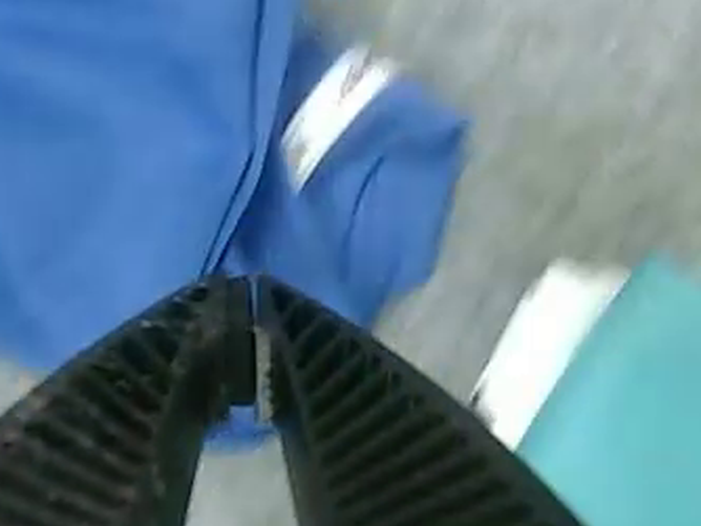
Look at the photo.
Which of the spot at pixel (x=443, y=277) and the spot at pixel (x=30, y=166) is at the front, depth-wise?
spot at pixel (x=30, y=166)

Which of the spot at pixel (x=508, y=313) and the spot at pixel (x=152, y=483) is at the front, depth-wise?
spot at pixel (x=152, y=483)

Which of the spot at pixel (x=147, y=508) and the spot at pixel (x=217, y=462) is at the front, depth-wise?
spot at pixel (x=147, y=508)

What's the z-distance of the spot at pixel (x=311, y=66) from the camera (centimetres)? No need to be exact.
19

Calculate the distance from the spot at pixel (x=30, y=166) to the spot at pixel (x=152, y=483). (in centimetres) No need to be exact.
10

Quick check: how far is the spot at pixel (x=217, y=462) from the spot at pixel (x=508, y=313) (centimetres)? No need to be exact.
7

